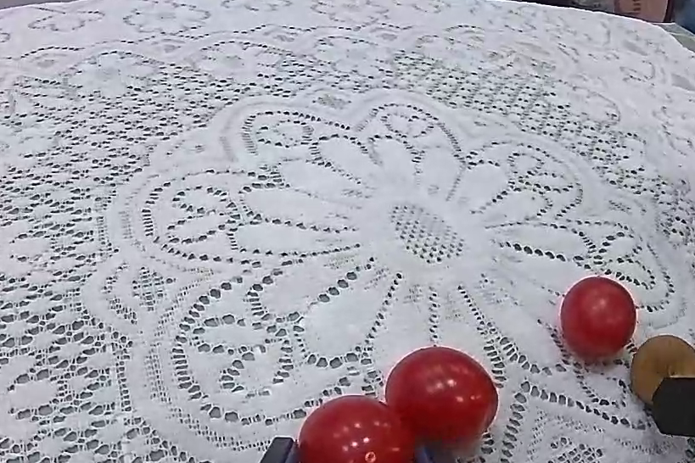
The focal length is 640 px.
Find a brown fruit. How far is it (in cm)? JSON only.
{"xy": [664, 355], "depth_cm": 20.3}
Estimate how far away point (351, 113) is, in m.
0.322
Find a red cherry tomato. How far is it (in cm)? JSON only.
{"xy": [598, 317], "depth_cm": 21.2}
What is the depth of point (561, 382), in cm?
21.2
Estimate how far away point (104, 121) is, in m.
0.287
